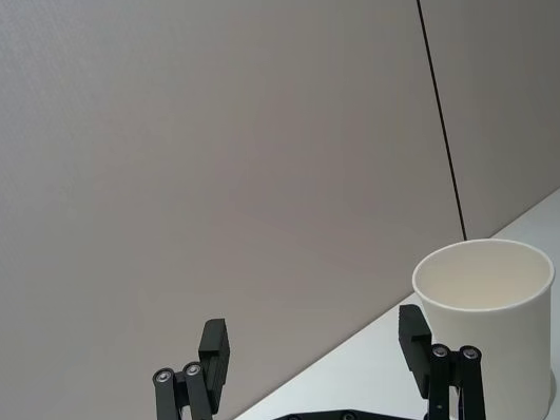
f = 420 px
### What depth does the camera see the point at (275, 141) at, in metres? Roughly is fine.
Approximately 0.36 meters.

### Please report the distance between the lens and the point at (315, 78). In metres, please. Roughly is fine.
Close to 0.37 meters.

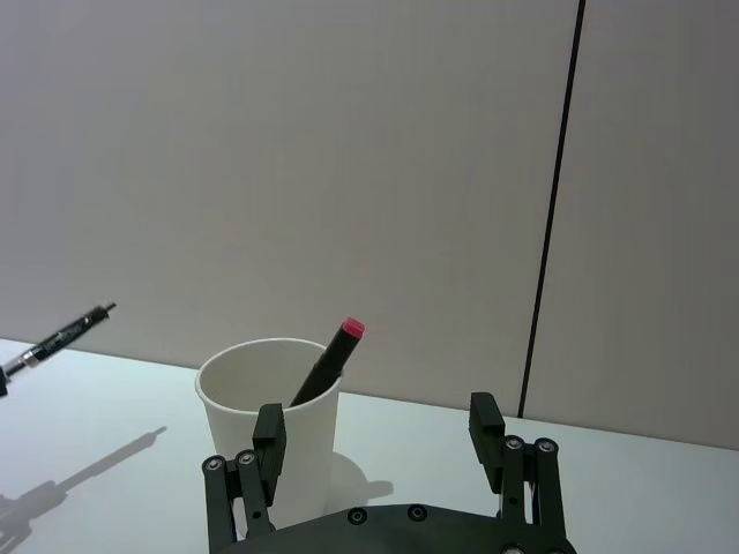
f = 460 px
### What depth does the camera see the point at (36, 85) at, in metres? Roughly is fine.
Approximately 0.41 meters.

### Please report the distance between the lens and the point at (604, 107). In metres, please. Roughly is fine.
Close to 0.31 meters.

